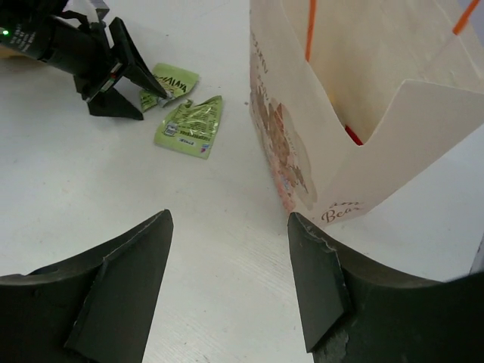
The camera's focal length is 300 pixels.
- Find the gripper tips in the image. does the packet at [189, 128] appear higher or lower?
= higher
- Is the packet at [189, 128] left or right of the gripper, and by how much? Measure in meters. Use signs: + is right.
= -0.079
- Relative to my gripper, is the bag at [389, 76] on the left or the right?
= right
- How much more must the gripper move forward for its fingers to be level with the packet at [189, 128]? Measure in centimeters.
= 28.2
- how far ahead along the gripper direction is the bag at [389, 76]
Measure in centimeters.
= 17.0
